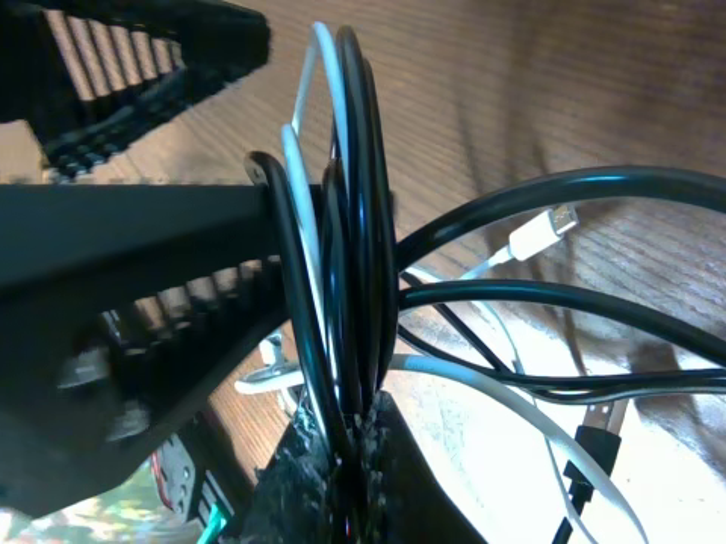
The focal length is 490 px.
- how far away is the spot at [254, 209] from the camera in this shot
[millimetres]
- It's 78 mm away.
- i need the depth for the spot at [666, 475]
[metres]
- The camera is 0.155 m from the spot at [666, 475].
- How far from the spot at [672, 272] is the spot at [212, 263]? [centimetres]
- ~13.5 cm
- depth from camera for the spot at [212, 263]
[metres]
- I'd estimate 0.077 m.
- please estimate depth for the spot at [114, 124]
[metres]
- About 0.140 m from the camera.
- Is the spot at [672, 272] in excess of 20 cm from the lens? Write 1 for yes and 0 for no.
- 0
